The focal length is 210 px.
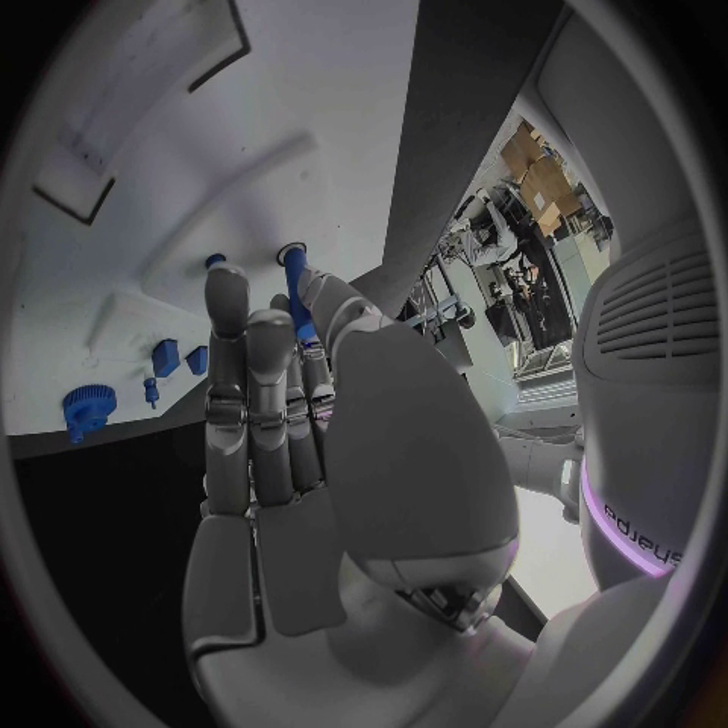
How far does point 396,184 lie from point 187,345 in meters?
0.198

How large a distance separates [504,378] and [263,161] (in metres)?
4.001

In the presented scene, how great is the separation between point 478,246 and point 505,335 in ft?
4.573

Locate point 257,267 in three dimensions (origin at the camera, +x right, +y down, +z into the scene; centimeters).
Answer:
(-6.8, -5.1, 12.0)

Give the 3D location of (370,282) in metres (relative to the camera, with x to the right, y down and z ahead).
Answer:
(0.016, -0.090, 0.274)

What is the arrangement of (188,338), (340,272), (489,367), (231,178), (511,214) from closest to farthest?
(231,178) → (188,338) → (340,272) → (511,214) → (489,367)

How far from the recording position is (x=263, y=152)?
0.207 feet

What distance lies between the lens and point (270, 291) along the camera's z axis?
155 millimetres

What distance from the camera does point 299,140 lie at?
0.221 feet

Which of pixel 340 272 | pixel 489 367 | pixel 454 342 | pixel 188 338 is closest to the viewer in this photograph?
pixel 188 338

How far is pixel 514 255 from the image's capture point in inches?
78.66

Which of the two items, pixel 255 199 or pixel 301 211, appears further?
pixel 301 211

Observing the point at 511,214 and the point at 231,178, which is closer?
the point at 231,178

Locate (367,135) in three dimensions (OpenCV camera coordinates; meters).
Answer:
(0.004, -0.096, 0.081)

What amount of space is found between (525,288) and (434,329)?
1.665m

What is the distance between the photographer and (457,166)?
0.432 feet

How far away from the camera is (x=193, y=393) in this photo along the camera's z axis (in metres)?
0.246

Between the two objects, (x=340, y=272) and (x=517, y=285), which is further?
(x=517, y=285)

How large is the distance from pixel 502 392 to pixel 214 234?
407.1 centimetres

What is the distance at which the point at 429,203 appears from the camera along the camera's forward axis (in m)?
0.169

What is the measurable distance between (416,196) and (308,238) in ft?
0.327

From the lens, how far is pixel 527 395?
2.898m

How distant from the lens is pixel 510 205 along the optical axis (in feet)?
6.083
